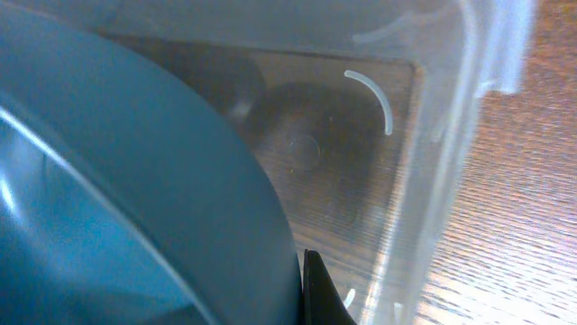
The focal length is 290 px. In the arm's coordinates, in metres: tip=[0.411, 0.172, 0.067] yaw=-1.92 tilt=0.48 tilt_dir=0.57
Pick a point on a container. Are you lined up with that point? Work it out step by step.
Container: at (365, 181)
Going straight down, the gripper lands at: (337, 205)
Error right in the image ≈ 0.014 m
Error up in the image ≈ 0.016 m
Image right, in the arm's axes = (cos(yaw), sin(yaw)) = (cos(-1.92), sin(-1.92)) = (-0.342, -0.940)
Image up, in the arm's axes = (-sin(yaw), cos(yaw)) = (0.940, -0.342)
Move = error right × image right + error up × image up = 0.014 × (-0.342, -0.940) + 0.016 × (0.940, -0.342) = (0.010, -0.019) m
New position = tip + move = (0.411, 0.172) + (0.010, -0.019) = (0.421, 0.153) m
Length of the move = √(0.010² + (-0.019)²) = 0.021 m
Lined up (within 0.02 m)? 0.021 ≥ 0.02, so no
